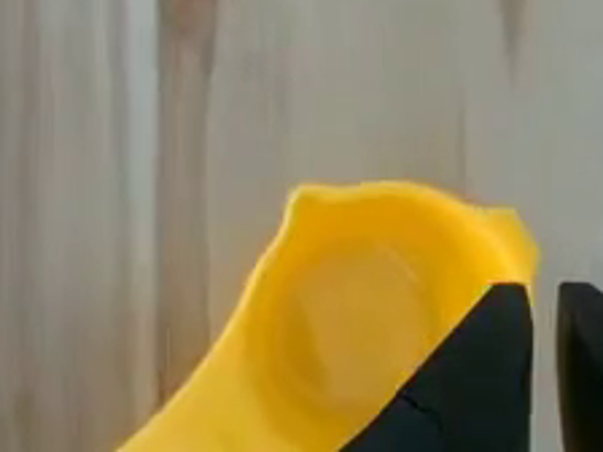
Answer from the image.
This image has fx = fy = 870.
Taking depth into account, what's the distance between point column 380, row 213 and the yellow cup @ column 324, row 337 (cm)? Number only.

3.7

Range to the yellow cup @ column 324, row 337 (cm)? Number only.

23.5

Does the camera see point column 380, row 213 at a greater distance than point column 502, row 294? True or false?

True.

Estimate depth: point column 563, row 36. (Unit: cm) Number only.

26.9

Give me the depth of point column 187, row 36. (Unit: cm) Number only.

24.4

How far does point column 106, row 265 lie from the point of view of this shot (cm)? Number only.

23.5

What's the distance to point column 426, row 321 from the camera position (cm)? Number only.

23.9

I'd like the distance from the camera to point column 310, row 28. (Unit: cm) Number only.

25.2

